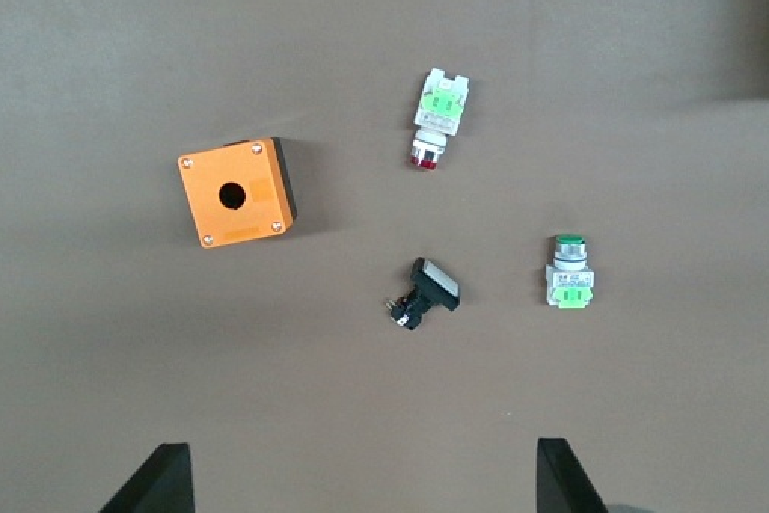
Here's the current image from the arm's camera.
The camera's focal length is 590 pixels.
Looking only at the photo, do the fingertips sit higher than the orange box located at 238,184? no
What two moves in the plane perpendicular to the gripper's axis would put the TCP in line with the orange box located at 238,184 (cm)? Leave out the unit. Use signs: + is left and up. 12.5, 7.4
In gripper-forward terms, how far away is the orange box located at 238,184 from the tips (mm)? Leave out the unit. 317
